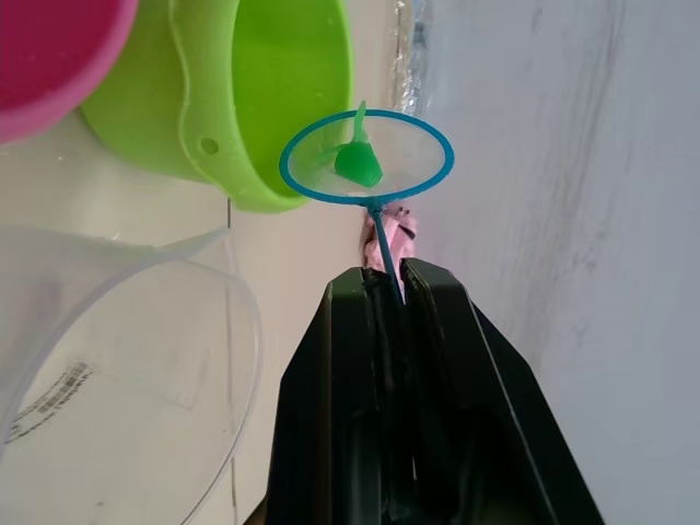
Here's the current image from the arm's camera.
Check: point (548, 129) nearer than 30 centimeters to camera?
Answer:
No
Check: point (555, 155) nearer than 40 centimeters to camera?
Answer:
No
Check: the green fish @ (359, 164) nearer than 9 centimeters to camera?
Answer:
No
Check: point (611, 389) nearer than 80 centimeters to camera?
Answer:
Yes
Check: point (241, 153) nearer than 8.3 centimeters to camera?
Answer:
No
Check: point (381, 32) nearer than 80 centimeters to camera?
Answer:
Yes
